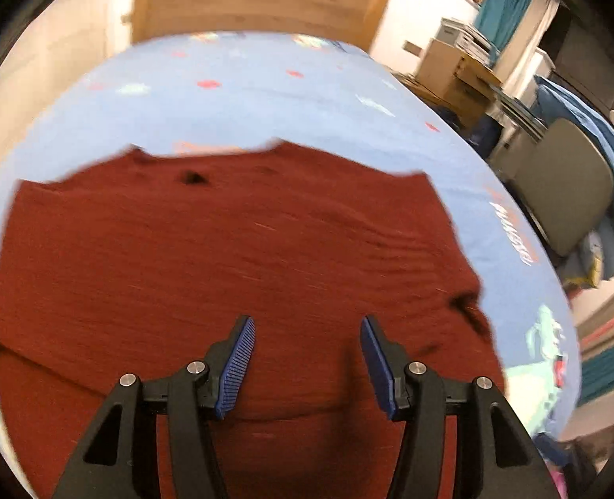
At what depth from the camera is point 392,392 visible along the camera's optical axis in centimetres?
6.7

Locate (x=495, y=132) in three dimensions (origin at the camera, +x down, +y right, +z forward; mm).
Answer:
(-816, 1281, 1155)

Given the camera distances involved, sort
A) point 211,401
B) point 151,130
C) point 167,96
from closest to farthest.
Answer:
1. point 211,401
2. point 151,130
3. point 167,96

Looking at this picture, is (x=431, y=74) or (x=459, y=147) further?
(x=431, y=74)

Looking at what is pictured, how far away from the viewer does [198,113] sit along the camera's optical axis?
1.184ft

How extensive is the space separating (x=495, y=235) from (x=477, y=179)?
20.4cm

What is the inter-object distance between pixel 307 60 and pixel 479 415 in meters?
1.10

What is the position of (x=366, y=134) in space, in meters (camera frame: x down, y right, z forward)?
(-0.225, 0.115, 0.433)

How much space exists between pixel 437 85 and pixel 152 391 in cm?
194.9

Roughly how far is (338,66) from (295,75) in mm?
384

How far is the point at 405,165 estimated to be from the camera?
397mm

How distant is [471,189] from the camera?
0.43 metres

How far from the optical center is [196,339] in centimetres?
11.6

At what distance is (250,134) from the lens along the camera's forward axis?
0.34m

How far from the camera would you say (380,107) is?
577 millimetres

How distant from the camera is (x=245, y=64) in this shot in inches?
23.43

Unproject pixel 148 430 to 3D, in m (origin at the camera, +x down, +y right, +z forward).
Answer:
(0.056, -0.050, 0.049)

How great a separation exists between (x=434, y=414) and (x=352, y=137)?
0.44 m

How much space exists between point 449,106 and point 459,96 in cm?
11.6

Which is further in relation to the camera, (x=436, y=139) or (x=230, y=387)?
(x=436, y=139)

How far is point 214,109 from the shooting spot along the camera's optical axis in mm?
377

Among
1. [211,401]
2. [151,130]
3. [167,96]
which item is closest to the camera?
[211,401]
